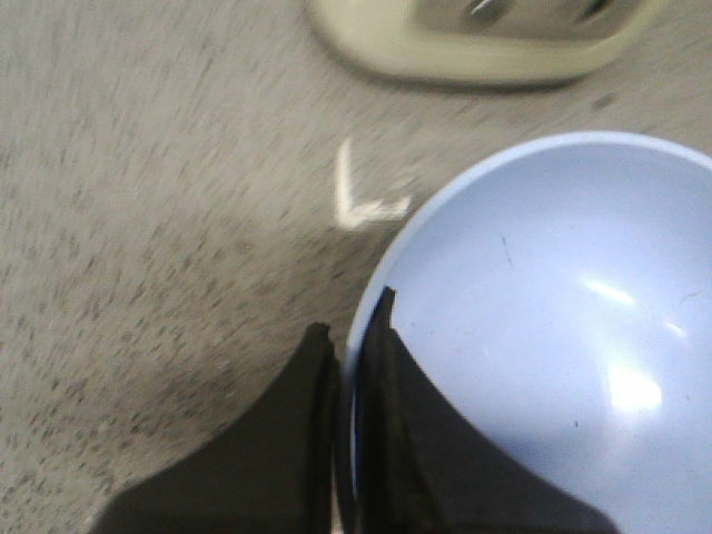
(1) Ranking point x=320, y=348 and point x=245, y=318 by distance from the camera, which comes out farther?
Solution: The farther one is point x=245, y=318.
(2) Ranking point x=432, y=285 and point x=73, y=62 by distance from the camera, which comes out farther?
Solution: The farther one is point x=73, y=62.
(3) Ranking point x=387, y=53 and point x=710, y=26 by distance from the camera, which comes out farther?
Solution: The farther one is point x=710, y=26.
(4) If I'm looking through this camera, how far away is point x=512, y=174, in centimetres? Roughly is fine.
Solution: Roughly 15 cm from the viewpoint.
